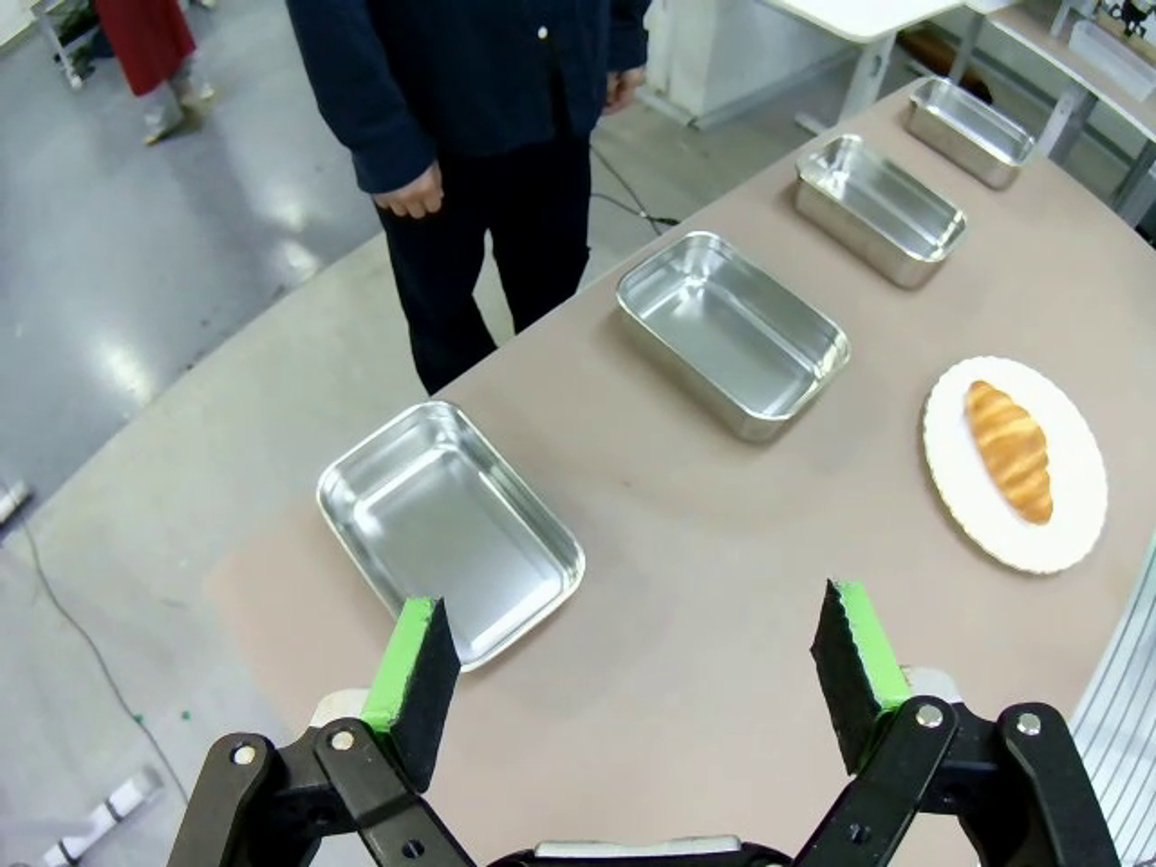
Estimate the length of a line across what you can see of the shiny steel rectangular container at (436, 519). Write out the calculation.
Physical size: about 13.2 cm
Edges: (375, 593), (517, 475)
Size in pixels = sqrt((517 - 375)^2 + (593 - 475)^2) = 185 px
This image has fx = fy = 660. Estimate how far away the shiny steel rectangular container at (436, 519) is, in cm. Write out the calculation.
Distance from the camera = focal length * physical size / size in pixels = 660 * 13.2 / 185 = 47.1 cm
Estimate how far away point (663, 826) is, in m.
0.395
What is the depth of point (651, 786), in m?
0.408
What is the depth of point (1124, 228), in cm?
70.7
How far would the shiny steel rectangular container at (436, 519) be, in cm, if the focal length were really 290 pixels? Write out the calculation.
Distance from the camera = focal length * physical size / size in pixels = 290 * 13.2 / 185 = 20.7 cm
